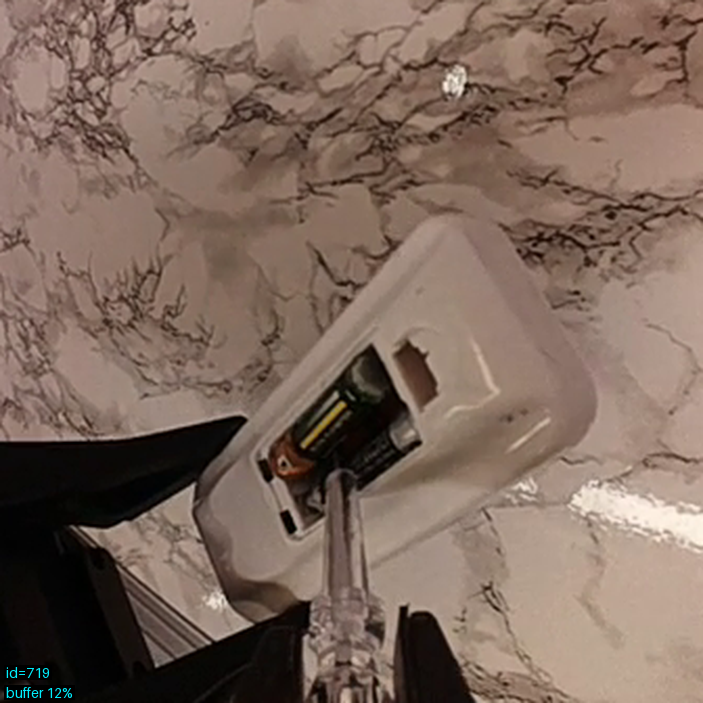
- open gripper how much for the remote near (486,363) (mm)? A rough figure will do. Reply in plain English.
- 46 millimeters wide.
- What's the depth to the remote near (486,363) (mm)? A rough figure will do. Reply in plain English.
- The depth is 116 millimeters.
